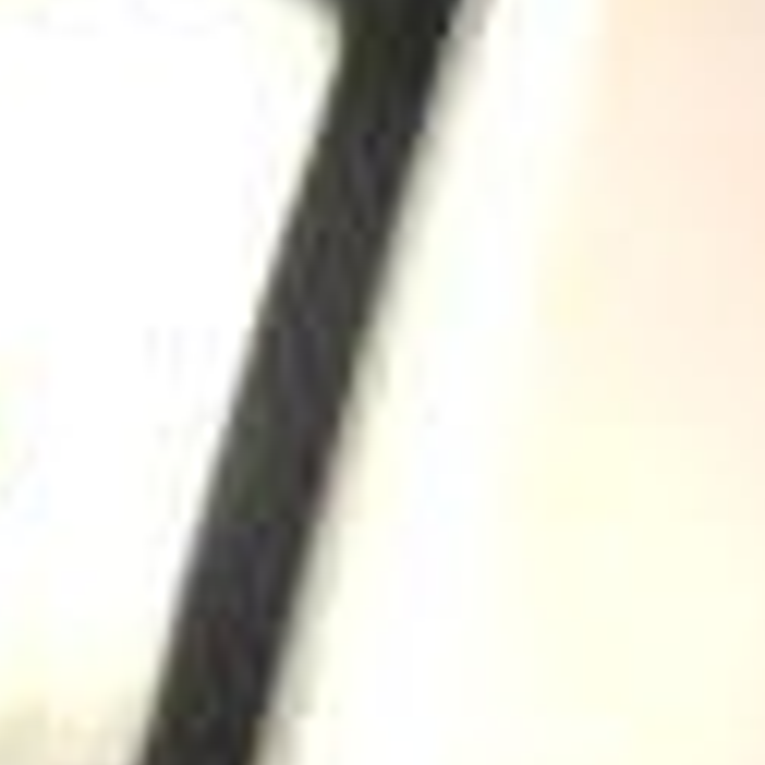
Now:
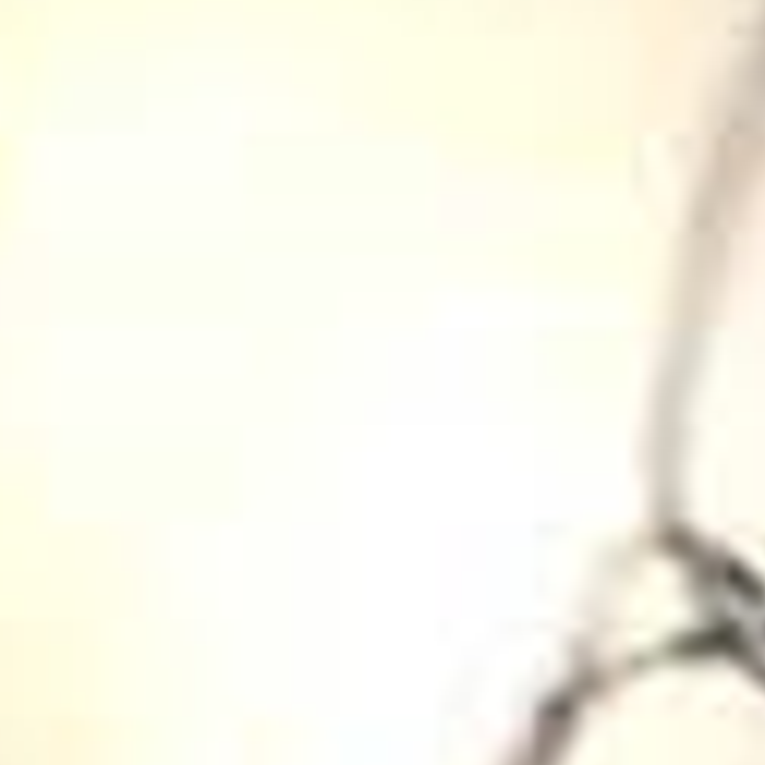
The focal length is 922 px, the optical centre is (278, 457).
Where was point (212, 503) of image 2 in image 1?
out of view
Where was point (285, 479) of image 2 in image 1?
out of view
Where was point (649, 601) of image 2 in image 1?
out of view
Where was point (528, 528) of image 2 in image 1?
out of view
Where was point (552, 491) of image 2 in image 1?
out of view
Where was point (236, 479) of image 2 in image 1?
out of view
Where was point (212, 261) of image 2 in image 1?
out of view
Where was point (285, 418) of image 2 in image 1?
out of view
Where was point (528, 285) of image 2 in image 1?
out of view
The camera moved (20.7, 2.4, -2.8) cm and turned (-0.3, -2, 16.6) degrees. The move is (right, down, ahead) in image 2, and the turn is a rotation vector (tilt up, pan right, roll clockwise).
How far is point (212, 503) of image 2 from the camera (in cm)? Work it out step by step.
Same point in image 1: out of view, so can't triangulate
Depth ≈ 28.6 cm
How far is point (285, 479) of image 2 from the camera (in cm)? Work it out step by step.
Same point in image 1: out of view, so can't triangulate
Depth ≈ 28.8 cm
